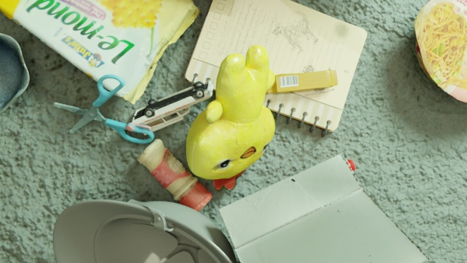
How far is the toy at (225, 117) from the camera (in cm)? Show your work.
Edges: (265, 48), (202, 178)
Actual span ≈ 18.4 cm
Span in pixels = √((265 - 202)² + (178 - 48)²) = 144 px
Focal length ≈ 650 px
Distance = focal length · actual span / span in pixels = 650 · 18.4 / 144 = 83.1 cm
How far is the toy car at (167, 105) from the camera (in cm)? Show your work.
Edges: (130, 123), (213, 86)
Actual span ≈ 12.2 cm
Span in pixels = √((213 - 130)² + (123 - 86)²) = 91 px
Distance = focal length · actual span / span in pixels = 650 · 12.2 / 91 = 87.1 cm
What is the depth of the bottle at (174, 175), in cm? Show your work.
Edges: (146, 147), (204, 207)
Actual span ≈ 11.0 cm
Span in pixels = √((204 - 146)² + (207 - 147)²) = 83 px
Distance = focal length · actual span / span in pixels = 650 · 11.0 / 83 = 86.1 cm
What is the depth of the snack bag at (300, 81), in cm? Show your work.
Edges: (273, 84), (337, 78)
Actual span ≈ 8.7 cm
Span in pixels = √((337 - 273)² + (84 - 78)²) = 64 px
Distance = focal length · actual span / span in pixels = 650 · 8.7 / 64 = 88.4 cm
